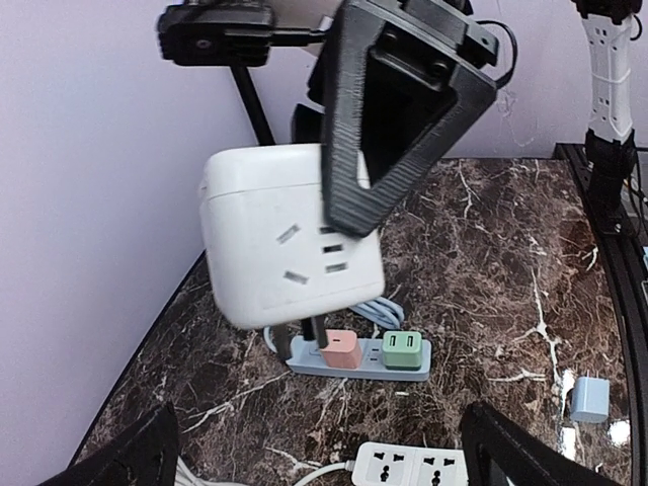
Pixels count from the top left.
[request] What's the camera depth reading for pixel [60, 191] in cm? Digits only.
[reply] 42.2
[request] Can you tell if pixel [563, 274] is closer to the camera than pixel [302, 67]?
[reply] yes
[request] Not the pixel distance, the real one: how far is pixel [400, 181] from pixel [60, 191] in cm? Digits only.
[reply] 51.9
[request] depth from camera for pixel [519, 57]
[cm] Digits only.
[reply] 54.6
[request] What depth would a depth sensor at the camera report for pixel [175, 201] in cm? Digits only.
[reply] 64.2
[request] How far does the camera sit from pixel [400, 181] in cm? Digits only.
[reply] 11.4
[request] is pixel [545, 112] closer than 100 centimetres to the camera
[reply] yes
